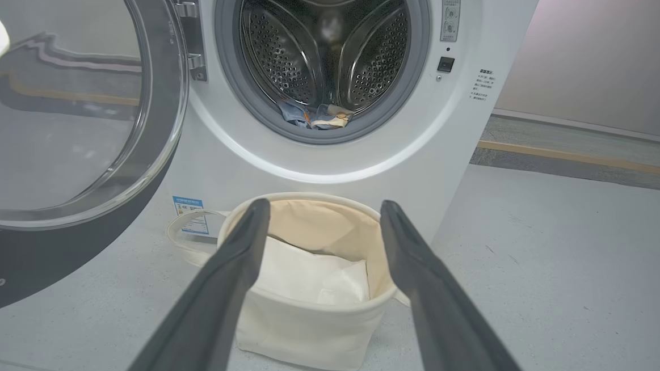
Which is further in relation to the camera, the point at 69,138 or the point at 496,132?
the point at 496,132

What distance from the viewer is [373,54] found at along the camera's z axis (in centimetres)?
75.2

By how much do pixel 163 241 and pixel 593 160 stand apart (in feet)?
5.441

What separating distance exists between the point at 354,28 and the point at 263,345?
0.740m

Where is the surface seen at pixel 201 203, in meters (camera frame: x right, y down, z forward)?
(-0.286, 0.042, 0.623)

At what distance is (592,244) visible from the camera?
34.09 inches

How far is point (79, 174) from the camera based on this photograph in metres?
0.299

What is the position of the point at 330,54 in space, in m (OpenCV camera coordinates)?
(0.001, -0.364, 0.767)

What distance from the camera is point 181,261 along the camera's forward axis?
2.155 ft

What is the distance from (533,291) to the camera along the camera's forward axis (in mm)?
699

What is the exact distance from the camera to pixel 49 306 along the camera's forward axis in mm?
535

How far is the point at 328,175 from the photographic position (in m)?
0.569

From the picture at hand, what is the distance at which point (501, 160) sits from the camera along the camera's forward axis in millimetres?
1214

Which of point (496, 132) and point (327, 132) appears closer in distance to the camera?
point (327, 132)

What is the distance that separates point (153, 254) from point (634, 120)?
7.232 feet

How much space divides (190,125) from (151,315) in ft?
1.244

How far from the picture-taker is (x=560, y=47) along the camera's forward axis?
1201 millimetres

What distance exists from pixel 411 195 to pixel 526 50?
3.797 ft

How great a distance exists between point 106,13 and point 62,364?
563 millimetres

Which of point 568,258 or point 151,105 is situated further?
point 568,258

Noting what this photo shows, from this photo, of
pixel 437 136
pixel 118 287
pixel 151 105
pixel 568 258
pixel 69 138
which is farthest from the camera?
pixel 568 258

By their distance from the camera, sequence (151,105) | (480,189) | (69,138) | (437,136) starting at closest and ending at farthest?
(69,138), (151,105), (437,136), (480,189)

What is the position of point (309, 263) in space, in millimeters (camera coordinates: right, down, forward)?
(-44, 166, 597)
